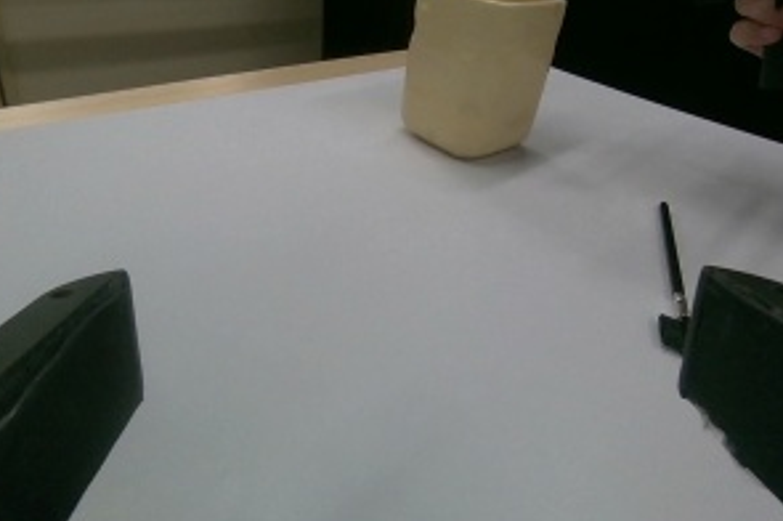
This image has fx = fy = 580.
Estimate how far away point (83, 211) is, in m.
0.31
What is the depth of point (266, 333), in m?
0.25
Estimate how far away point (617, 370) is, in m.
0.25
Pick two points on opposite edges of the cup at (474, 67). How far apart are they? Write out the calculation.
Physical size: about 9.8 cm
Edge pixels: (409, 51), (542, 84)
Size in pixels = sqrt((542 - 409)^2 + (84 - 51)^2) = 137 px
